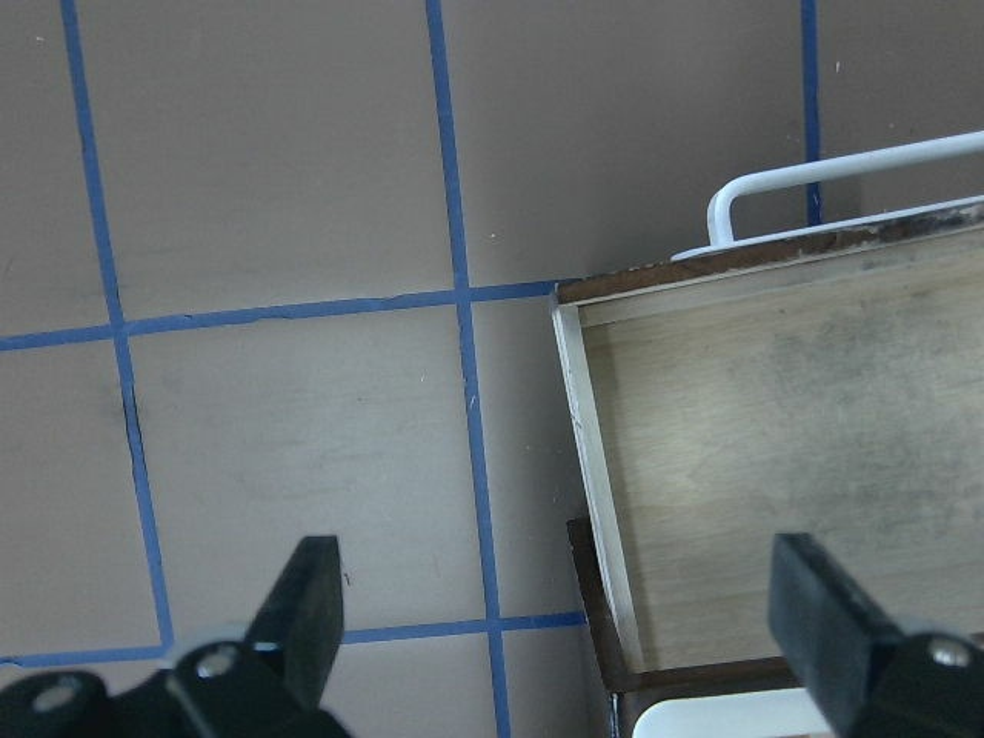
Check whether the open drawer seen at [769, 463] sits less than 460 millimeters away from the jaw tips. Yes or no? yes
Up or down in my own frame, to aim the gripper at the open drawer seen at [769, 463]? down
